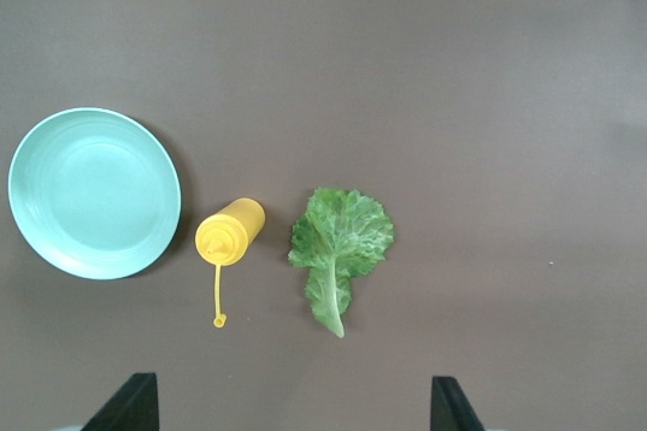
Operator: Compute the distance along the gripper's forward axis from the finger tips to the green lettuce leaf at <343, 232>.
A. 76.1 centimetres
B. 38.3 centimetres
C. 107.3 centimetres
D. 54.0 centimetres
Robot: B.
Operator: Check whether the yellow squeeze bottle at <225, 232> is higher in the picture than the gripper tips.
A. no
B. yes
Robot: B.
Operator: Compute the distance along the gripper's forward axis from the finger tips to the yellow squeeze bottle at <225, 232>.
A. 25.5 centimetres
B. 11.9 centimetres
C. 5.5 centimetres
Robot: A.
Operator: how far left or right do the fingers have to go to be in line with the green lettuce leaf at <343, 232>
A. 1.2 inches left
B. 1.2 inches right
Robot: B.
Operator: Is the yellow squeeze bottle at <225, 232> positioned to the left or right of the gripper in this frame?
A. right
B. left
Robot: B.
